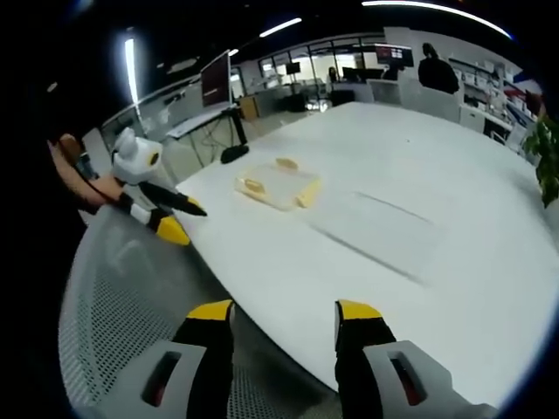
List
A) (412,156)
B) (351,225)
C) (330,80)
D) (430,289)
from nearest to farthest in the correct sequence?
1. (430,289)
2. (351,225)
3. (412,156)
4. (330,80)

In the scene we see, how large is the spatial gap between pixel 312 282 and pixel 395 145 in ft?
1.50

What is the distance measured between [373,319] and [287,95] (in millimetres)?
5314

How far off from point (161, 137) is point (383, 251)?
5.58 m

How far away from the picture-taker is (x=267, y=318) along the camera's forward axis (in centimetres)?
18.4

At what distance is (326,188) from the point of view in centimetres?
33.8

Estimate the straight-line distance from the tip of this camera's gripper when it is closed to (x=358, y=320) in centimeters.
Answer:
5.9

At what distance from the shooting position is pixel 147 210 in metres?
0.21

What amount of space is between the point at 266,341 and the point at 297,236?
152 mm

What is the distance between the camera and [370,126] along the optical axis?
1.880ft

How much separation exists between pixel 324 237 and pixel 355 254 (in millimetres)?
51

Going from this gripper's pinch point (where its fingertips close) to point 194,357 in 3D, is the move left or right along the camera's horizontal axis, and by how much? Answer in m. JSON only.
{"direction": "left", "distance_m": 0.045}

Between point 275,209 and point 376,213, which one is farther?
point 275,209

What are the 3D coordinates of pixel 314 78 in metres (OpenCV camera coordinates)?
(0.850, -3.674, 3.943)

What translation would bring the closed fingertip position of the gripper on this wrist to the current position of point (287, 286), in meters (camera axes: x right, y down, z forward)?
(-0.005, 0.030, 0.083)

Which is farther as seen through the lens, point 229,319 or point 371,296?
point 371,296

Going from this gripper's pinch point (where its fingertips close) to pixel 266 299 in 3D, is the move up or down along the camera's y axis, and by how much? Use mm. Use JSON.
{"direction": "down", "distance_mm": 45}

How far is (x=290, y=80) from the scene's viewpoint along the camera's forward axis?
403.1 cm

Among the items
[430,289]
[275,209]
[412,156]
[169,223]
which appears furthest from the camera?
[412,156]

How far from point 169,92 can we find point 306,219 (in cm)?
569.4

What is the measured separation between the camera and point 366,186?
1.040ft

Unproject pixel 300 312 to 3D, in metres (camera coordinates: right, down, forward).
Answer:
(0.019, 0.107, 0.183)

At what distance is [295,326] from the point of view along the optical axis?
0.17 metres

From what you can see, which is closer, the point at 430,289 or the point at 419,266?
the point at 430,289

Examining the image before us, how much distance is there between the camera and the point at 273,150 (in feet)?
1.75

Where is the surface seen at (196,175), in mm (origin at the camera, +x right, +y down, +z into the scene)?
(-276, -126, 537)

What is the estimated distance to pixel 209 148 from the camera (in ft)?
3.29
